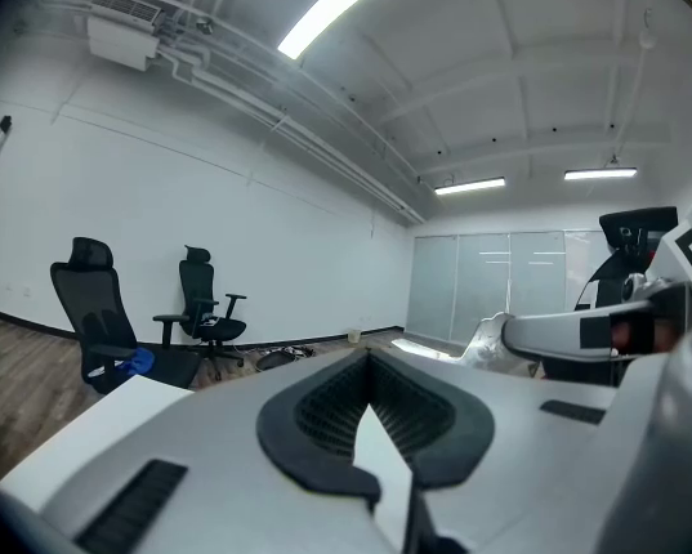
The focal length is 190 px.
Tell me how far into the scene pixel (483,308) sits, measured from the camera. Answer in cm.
Estimated at 335.0 centimetres.
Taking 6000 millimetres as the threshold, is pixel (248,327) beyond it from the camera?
nope
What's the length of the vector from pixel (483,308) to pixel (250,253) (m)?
Somewhere around 4.176 metres.
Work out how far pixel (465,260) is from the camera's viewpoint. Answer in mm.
Approximately 3694 millimetres.
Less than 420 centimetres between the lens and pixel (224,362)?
yep
